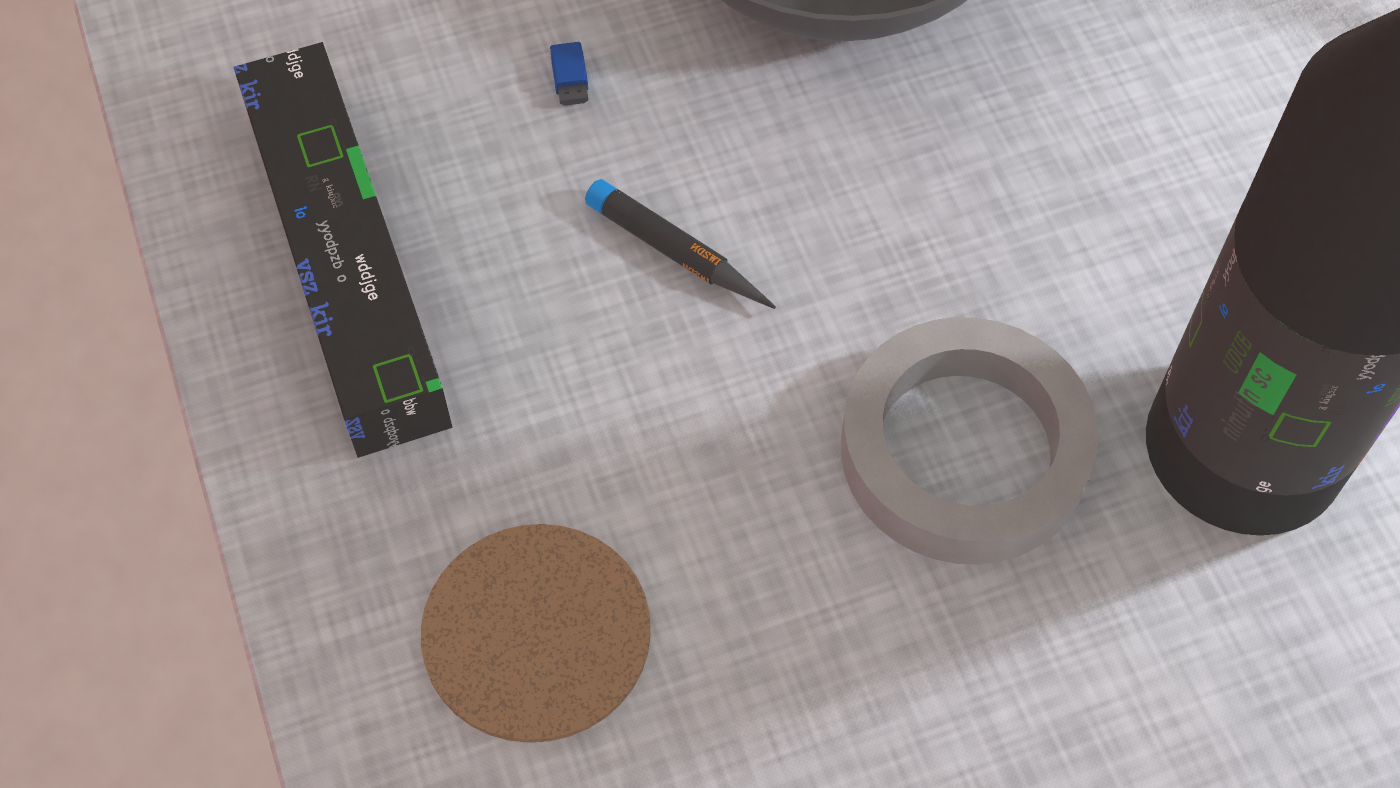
What's the depth to the spot at pixel (268, 522)?
1) 173 mm 2) 373 mm 3) 1719 mm 4) 800 mm

4

State how much farther from the camera the box at (343, 251) is than the spot at pixel (1356, 65).
1) 227 mm 2) 157 mm

1

Can you tell me which is farther away, the spot at pixel (611, 607) or the spot at pixel (118, 570)?
1) the spot at pixel (118, 570) 2) the spot at pixel (611, 607)

1

How much distance separates the camera from the plug at (569, 73)?
1) 615 mm 2) 905 mm

2

What's the spatial distance between the marker at (669, 240) and the box at (343, 251)?
1) 148 mm 2) 77 mm

1

